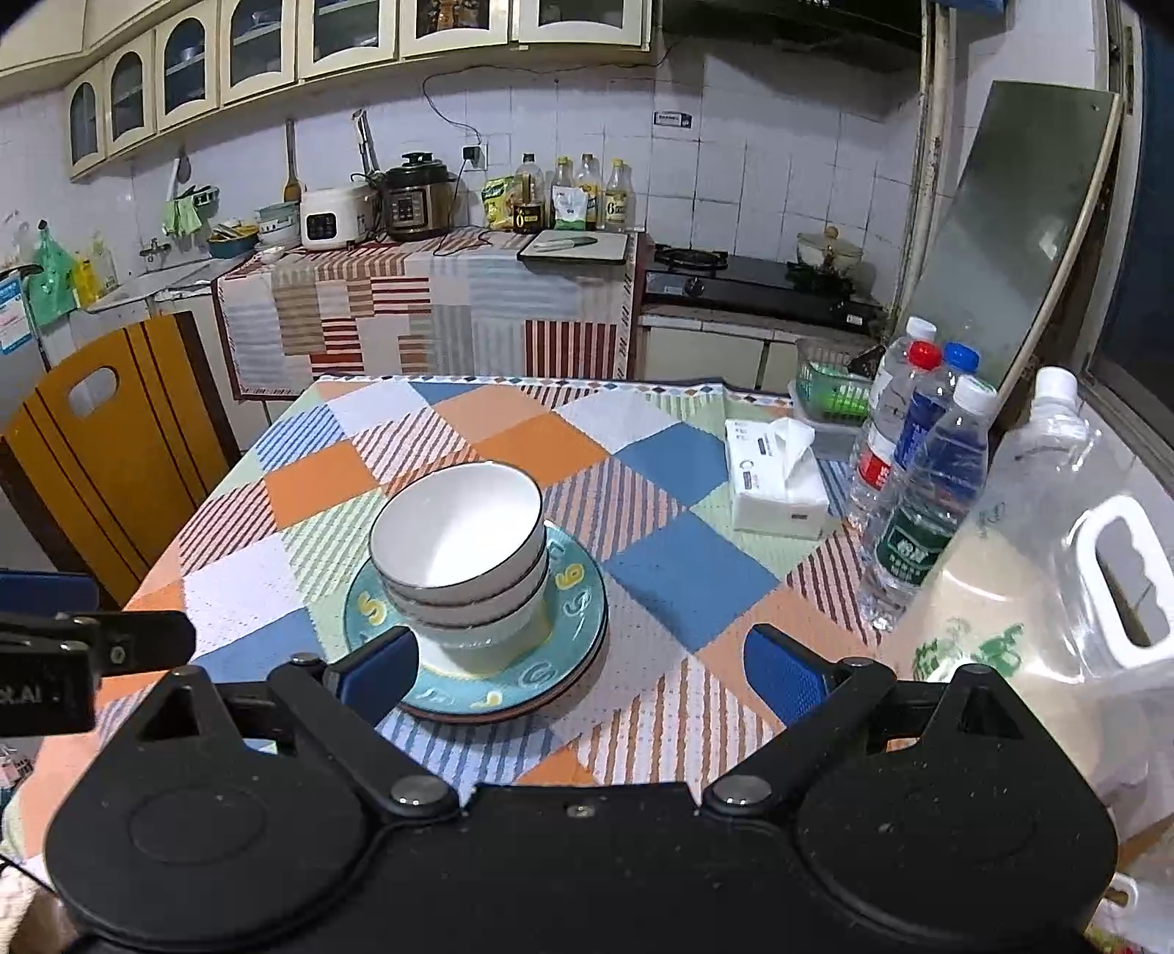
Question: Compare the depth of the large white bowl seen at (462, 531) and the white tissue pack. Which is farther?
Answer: The white tissue pack

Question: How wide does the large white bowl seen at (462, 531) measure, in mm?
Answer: 112 mm

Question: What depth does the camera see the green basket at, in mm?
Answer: 570 mm

